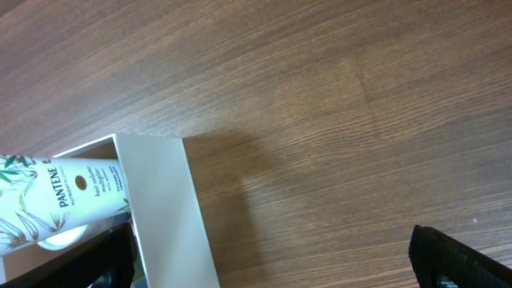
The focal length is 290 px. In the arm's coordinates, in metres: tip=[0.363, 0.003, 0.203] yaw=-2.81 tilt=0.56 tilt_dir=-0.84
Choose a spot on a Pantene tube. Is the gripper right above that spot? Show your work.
Pantene tube: pixel (62, 192)
Going straight down, the gripper lands at: (328, 181)
Error right in the picture ~ -0.179 m
Error up in the picture ~ 0.000 m
Picture right, in the arm's axes = (cos(yaw), sin(yaw)) = (cos(-2.81), sin(-2.81)) = (-0.946, -0.326)
Picture up, in the arm's axes = (-sin(yaw), cos(yaw)) = (0.326, -0.946)
Move = error right * picture right + error up * picture up = -0.179 * (-0.946, -0.326) + 0.000 * (0.326, -0.946) = (0.169, 0.058) m
Target = tip + move = (0.363, 0.003) + (0.169, 0.058) = (0.532, 0.061) m
Length of the move = sqrt(0.169**2 + 0.058**2) = 0.179 m
Lined up (within 0.02 m)? 0.179 >= 0.02, so no
